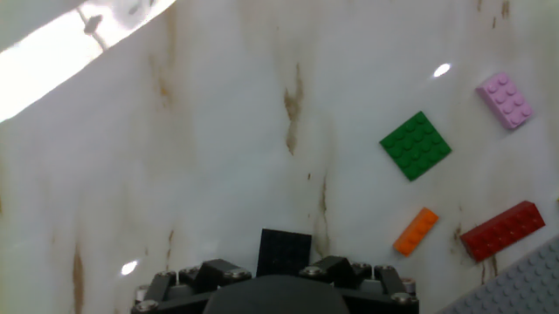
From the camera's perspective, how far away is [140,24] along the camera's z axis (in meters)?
0.25

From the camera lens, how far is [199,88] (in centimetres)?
24.8

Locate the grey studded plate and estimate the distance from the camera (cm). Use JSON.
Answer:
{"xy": [524, 283], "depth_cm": 25.3}

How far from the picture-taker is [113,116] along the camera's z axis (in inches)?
9.81

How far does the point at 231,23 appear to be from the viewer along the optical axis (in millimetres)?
246

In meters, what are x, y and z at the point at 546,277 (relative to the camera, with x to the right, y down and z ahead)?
(0.168, 0.079, 0.251)

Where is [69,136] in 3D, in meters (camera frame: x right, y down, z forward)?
(-0.134, -0.011, 0.250)

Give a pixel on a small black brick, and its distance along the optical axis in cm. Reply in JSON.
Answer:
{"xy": [284, 251], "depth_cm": 24.6}

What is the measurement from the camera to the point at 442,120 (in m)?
0.25

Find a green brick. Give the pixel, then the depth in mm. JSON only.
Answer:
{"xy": [416, 146], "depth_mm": 246}

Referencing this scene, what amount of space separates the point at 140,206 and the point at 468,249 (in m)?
0.21

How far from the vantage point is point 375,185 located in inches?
9.88

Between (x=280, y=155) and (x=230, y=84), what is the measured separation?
55mm

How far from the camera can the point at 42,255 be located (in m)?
0.25

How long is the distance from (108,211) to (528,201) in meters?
0.27

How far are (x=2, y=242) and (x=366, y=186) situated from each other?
0.24 meters

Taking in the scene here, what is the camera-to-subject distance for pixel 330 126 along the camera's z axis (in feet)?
0.82
